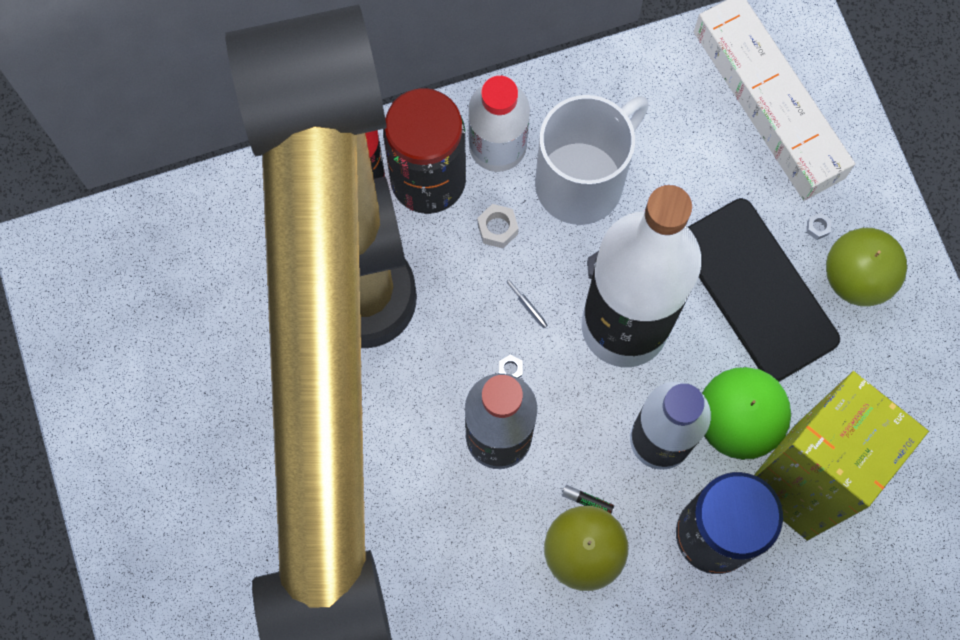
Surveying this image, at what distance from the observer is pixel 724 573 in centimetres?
119.8

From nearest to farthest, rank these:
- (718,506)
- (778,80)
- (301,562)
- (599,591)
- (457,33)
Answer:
(301,562) < (718,506) < (599,591) < (778,80) < (457,33)

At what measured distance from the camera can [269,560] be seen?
1.21 m

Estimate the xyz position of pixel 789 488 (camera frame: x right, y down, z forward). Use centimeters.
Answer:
(23.8, 13.0, 112.4)

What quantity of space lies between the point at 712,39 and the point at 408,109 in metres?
0.30

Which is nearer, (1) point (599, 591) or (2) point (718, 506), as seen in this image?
(2) point (718, 506)

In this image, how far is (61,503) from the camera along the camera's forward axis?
1.22 m

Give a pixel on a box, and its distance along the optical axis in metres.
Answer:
(773, 97), 1.277 metres

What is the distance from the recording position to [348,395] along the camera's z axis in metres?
0.85

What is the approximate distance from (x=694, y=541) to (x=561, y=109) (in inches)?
14.55

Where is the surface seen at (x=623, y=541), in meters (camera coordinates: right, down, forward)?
(0.114, 0.176, 1.161)

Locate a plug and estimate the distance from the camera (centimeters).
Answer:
(528, 306), 125.7 centimeters

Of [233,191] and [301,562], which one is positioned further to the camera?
[233,191]

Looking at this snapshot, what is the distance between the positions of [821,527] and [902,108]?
1.07 m

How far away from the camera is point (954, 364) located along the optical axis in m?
1.25

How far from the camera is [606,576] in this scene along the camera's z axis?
45.41 inches

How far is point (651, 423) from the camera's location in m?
1.13

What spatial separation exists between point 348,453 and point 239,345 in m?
0.42

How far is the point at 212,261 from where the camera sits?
127.4 centimetres
